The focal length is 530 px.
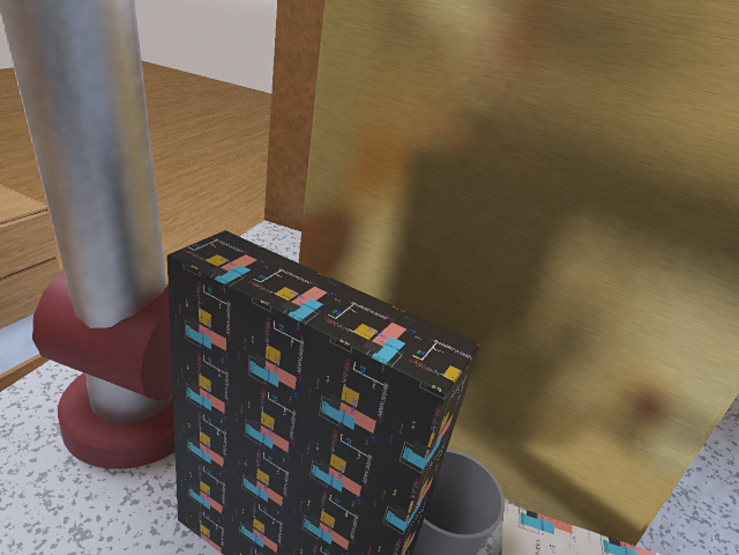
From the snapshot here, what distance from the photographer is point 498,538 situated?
48.0 centimetres

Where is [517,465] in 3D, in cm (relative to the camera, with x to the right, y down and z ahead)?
(14.6, 18.5, 52.3)

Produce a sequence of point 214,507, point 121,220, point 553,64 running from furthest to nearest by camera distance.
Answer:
point 214,507
point 121,220
point 553,64

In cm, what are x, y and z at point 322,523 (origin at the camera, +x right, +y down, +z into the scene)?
(-3.2, 16.6, 36.0)

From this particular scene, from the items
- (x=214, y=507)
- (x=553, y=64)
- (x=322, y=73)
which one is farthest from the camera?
(x=322, y=73)

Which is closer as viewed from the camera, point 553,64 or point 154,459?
point 553,64

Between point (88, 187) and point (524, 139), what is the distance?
32.0 cm

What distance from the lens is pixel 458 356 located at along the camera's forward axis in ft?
0.957

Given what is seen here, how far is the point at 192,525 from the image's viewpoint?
1.510ft

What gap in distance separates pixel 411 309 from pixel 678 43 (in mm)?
296

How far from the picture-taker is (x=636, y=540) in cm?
49.3

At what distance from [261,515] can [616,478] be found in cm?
31.1

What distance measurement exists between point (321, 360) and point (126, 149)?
21.4 cm

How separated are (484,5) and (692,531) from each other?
1.795 feet

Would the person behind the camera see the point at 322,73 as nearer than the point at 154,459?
Yes

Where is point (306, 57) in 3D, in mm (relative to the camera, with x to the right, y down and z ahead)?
(-103, -359, 869)

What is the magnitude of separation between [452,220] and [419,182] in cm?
4.3

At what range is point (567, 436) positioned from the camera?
1.586 ft

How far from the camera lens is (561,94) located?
379 millimetres

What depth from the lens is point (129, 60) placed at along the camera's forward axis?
0.355m

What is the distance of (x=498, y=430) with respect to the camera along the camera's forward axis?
51.9cm

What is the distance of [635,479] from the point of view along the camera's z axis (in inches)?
18.35
